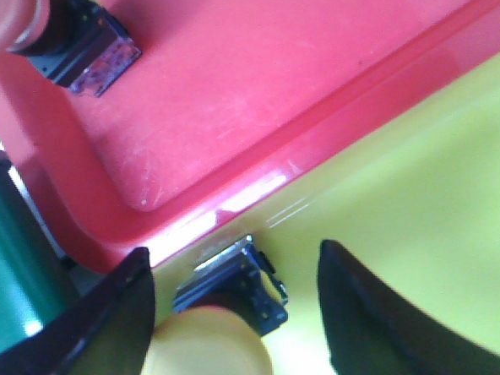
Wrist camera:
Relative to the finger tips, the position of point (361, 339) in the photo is lower.
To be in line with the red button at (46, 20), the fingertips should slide 6.7 cm to the left.
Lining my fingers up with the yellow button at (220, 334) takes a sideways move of 0.6 cm to the left.
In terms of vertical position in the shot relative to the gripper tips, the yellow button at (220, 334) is further down.
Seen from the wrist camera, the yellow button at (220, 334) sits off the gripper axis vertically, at 0.8 cm down.
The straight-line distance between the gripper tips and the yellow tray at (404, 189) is 9.5 cm.
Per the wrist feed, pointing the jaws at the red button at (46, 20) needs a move up.
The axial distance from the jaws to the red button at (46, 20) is 5.3 cm.
